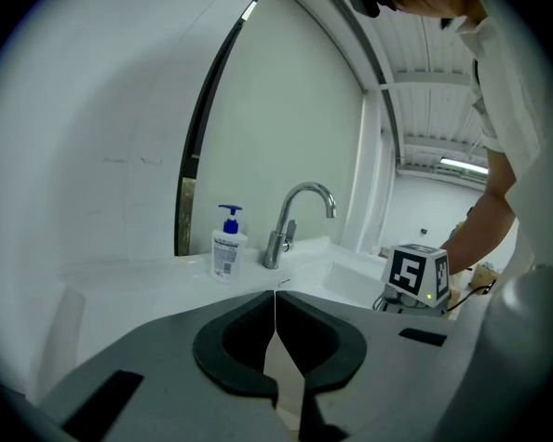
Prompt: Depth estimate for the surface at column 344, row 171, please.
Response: Depth: 115.1 cm.

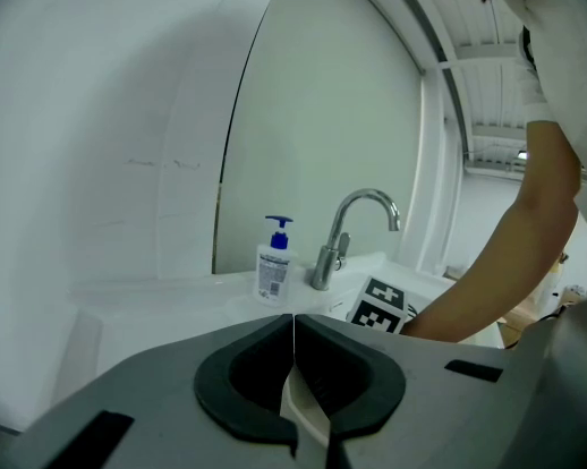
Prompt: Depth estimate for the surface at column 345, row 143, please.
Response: Depth: 64.1 cm.

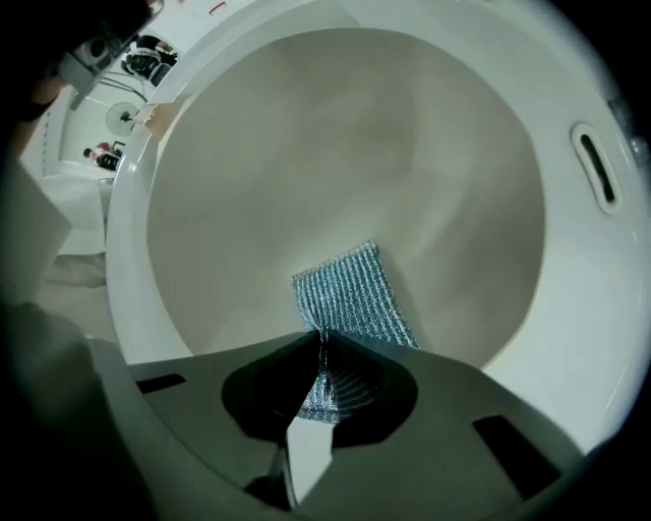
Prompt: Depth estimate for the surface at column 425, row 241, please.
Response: Depth: 12.4 cm.

